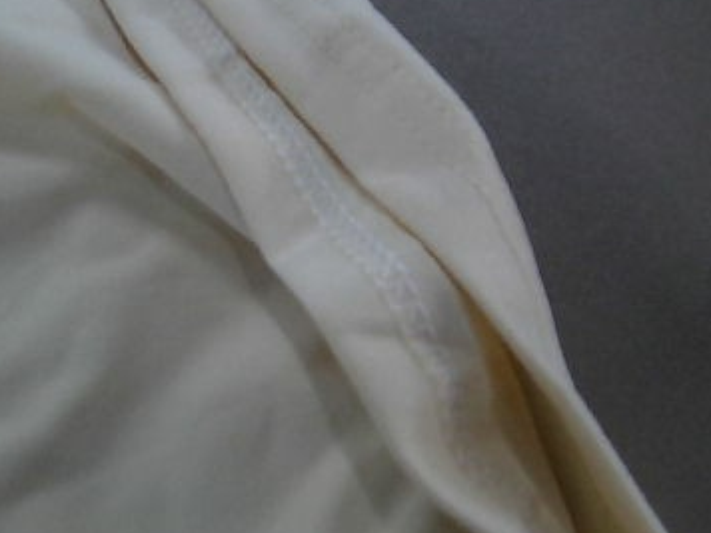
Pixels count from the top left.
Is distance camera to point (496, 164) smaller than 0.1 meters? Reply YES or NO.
NO
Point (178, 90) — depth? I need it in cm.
19.2
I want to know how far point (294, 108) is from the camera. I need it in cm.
18.7
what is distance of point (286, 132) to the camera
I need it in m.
0.184
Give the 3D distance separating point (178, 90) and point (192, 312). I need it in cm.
4.7
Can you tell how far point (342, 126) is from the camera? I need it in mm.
182
